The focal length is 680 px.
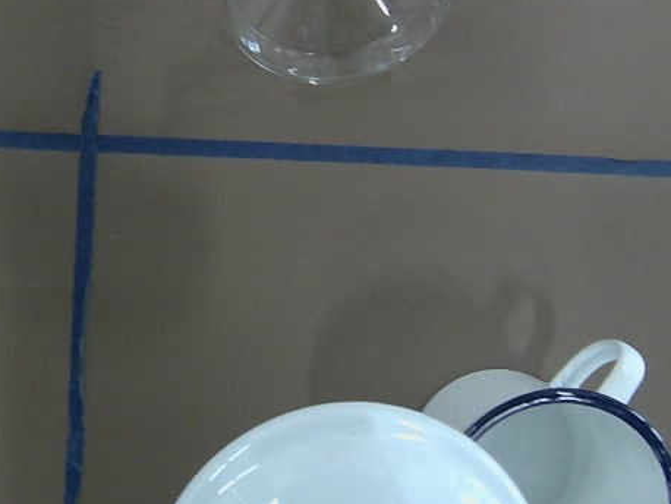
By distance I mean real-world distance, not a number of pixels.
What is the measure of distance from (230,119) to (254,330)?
118 millimetres

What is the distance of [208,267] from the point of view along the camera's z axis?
14.87 inches

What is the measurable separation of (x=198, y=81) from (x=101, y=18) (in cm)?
6.3

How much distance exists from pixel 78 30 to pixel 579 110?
0.28 m

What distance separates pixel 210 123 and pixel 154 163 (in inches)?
1.49

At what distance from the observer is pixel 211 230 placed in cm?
37.8

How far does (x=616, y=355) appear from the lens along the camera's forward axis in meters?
0.34

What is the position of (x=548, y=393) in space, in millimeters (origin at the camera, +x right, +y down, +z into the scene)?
(91, 60, 289)

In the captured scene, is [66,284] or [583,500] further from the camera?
[66,284]

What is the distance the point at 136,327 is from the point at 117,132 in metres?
0.11

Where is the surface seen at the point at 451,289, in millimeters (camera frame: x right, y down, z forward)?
(66, 21, 386)

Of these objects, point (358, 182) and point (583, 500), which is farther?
point (358, 182)

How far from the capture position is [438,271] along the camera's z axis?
0.39 meters

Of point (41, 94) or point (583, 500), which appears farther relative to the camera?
point (41, 94)

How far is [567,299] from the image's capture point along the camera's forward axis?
389mm

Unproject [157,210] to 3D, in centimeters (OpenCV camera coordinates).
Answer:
(-9.9, -2.3, 37.7)

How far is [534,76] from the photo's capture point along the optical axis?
390mm

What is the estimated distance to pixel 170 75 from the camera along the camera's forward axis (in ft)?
1.24

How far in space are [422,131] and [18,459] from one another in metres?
0.29

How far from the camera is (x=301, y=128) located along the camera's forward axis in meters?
0.38

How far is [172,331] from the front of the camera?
1.233ft
